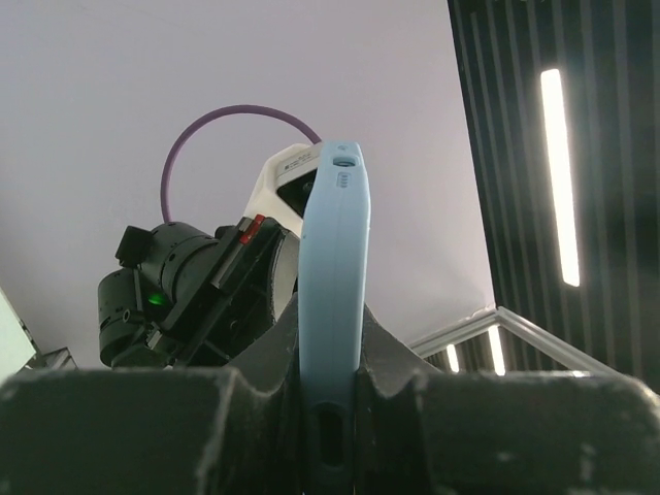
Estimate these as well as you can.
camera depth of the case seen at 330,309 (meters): 0.081
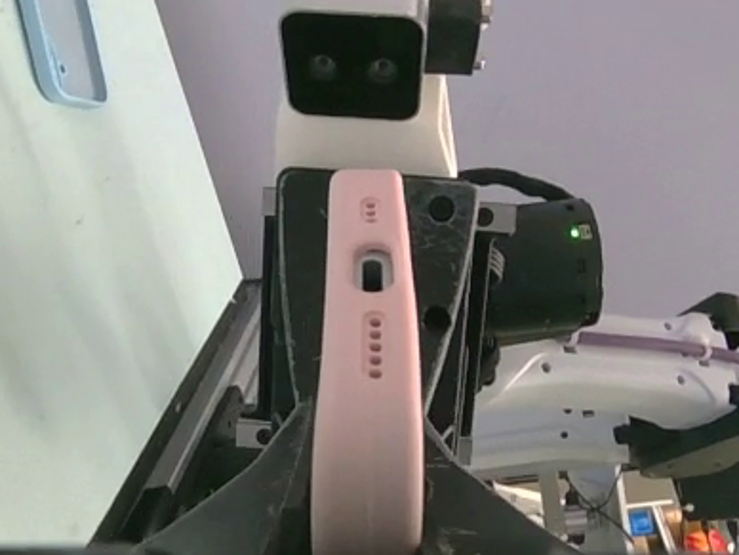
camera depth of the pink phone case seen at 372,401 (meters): 0.096
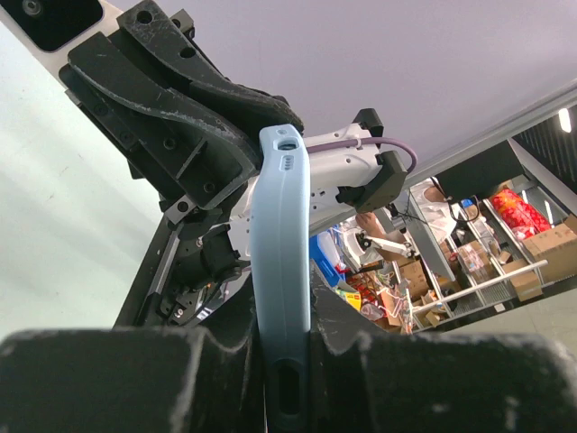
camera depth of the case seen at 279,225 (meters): 0.080
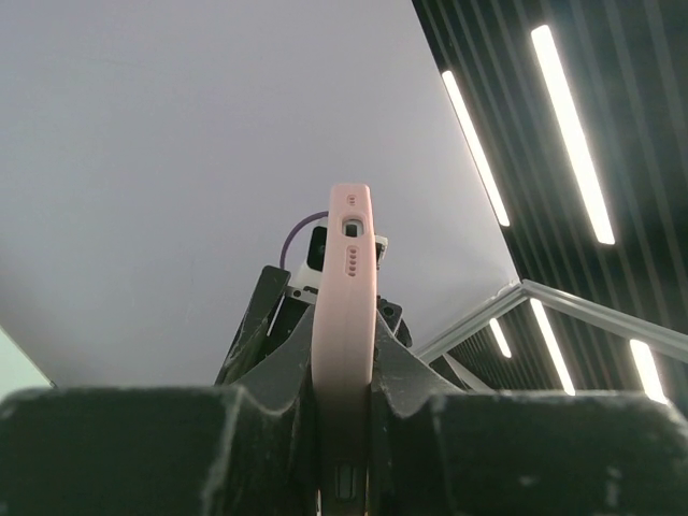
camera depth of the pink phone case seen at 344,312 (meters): 0.091
